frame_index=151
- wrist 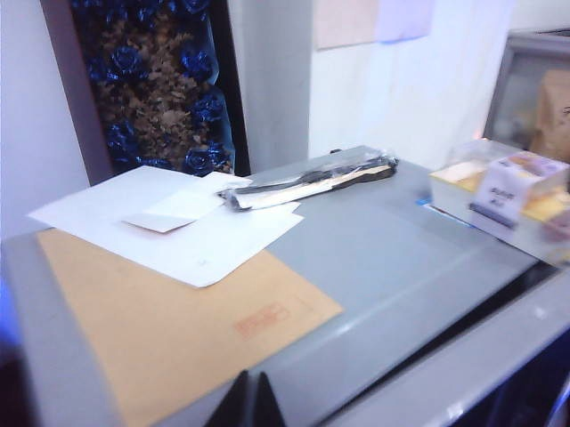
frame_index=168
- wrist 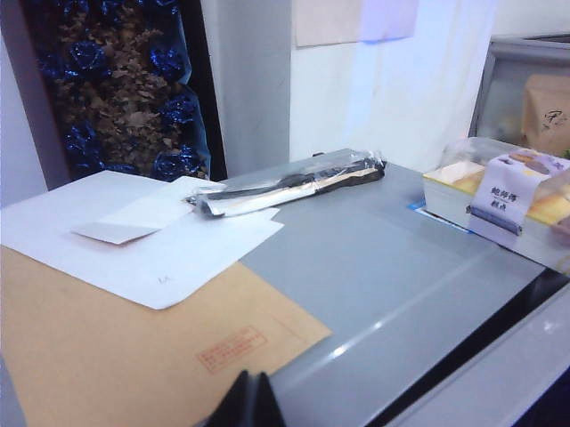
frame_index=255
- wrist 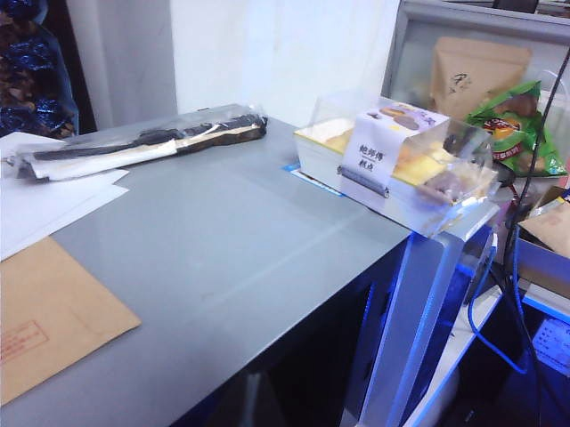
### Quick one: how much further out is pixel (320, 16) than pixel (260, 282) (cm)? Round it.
51

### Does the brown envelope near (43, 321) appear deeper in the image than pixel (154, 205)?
no

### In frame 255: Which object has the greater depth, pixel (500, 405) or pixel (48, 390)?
pixel (500, 405)

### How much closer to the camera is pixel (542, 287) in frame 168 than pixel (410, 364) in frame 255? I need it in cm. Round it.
6

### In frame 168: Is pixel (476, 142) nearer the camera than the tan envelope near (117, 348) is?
no

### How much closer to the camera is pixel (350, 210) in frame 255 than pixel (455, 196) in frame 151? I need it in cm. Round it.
9

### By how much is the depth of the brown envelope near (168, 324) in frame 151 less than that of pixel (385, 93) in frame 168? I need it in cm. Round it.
49

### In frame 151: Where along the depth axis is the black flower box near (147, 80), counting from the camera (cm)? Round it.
57

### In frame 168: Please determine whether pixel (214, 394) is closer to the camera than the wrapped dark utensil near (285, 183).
yes

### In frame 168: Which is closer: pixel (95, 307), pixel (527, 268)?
pixel (95, 307)

